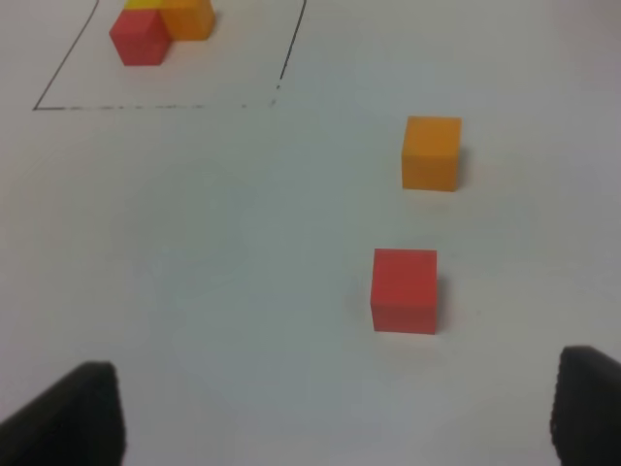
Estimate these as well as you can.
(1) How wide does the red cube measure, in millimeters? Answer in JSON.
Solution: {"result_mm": 40}
